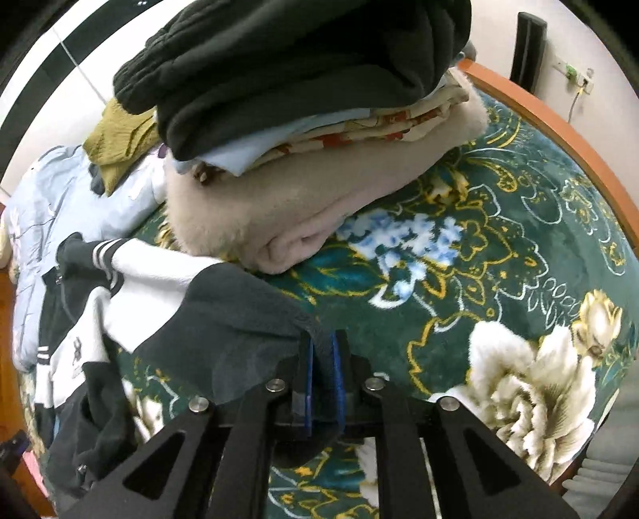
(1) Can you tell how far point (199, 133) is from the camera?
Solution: 4.4 inches.
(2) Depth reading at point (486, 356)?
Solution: 6.2 inches.
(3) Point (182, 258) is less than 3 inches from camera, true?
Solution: Nope.
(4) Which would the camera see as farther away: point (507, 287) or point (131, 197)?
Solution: Point (131, 197).
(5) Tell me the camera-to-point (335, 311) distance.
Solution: 8.0 inches.
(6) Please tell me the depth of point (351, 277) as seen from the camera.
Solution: 8.4 inches.
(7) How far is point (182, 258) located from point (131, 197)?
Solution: 10.3 inches.
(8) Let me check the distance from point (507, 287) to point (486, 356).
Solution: 2.6 inches.
